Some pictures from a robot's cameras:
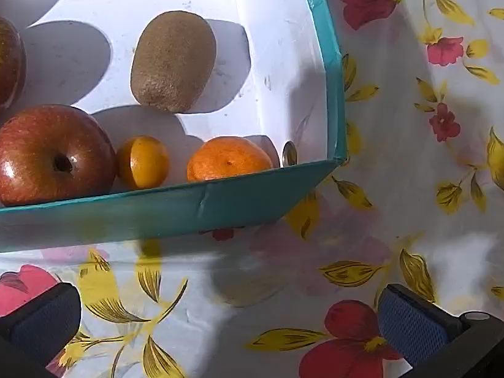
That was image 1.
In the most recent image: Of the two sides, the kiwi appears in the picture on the left.
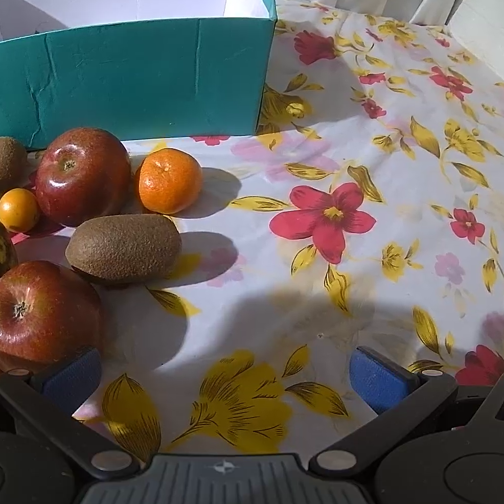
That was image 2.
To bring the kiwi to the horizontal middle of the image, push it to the right.
